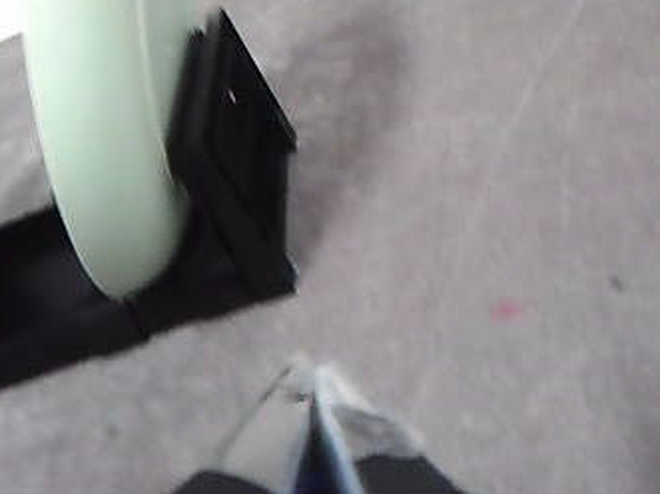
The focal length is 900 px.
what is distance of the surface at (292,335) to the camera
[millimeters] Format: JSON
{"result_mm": 350}
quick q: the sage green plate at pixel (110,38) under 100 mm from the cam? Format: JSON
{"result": false}
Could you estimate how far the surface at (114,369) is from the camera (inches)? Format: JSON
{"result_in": 15.1}
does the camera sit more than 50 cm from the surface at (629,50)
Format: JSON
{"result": false}
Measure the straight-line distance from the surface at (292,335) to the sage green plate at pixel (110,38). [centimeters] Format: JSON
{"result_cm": 13.2}
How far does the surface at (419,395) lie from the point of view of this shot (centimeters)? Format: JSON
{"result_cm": 30.1}
